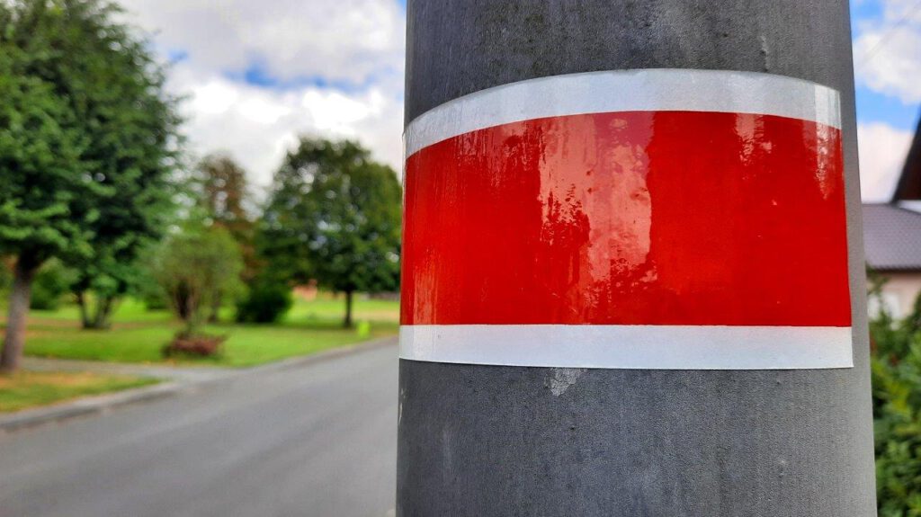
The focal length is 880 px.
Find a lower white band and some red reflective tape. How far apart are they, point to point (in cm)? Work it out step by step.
Lower white band: at (628, 347), depth ≈ 31.1 cm
Red reflective tape: at (629, 222), depth ≈ 31.2 cm
Gap across the image ≈ 4.4 cm
Depth gap = 31.2 - 31.1 = 0.1 cm
Straight-line distance = √(gap across the image² + depth gap²) = √(4.4² + 0.1²) = 4.4 cm
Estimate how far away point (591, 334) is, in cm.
31.2
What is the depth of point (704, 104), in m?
0.313
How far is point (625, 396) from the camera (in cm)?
31.0
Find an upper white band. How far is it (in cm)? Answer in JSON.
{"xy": [628, 97], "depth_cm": 31.5}
